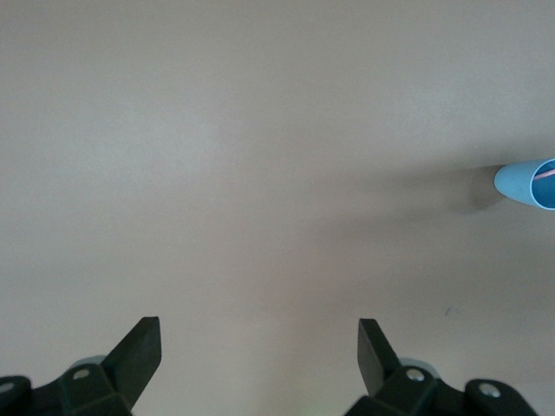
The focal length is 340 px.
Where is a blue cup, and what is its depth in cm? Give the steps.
Location: (527, 184)
Edges: (524, 161), (524, 203)
Span in pixels = 203 - 161 = 42 px
True span ≈ 6.7 cm
Distance from the camera = focal length × true span / span in pixels = 340 × 6.7 / 42 = 54.2 cm
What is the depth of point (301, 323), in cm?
64.1
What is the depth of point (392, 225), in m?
0.61
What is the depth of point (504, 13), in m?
0.56
